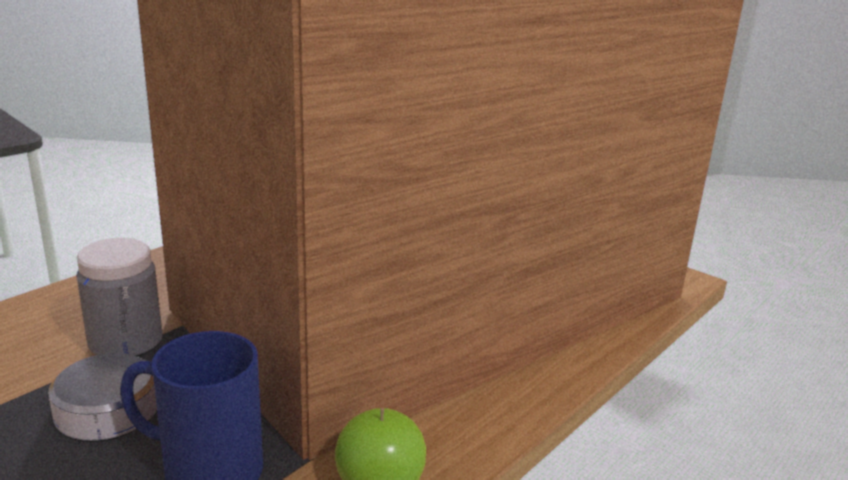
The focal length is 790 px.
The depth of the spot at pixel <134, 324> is 74.0 cm.
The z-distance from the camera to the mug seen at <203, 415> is 56.0 cm.
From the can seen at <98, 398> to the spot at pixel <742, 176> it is 304.8 cm.
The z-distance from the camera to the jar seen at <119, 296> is 72.2 cm.
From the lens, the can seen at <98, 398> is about 64.4 cm away.
